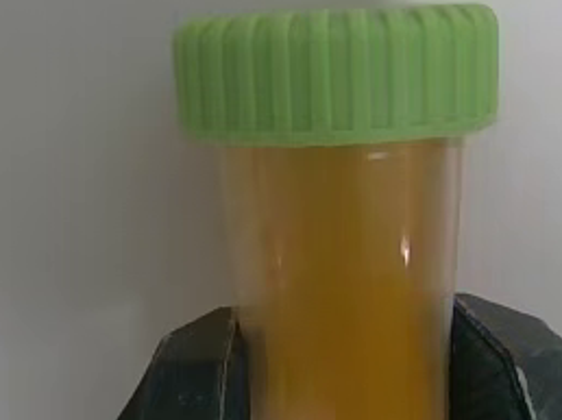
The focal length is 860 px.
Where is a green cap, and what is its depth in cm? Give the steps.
Pixel: (408, 72)
Endpoints: (178, 83), (495, 70)
Span in pixels = sqrt((495 - 178)**2 + (83 - 70)**2) = 317 px
Physical span ~ 3.0 cm
Distance from the camera = focal length * physical span / span in pixels = 860 * 3.0 / 317 = 8.1 cm
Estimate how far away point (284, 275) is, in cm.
8.4
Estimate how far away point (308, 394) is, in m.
0.087
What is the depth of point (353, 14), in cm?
7.4
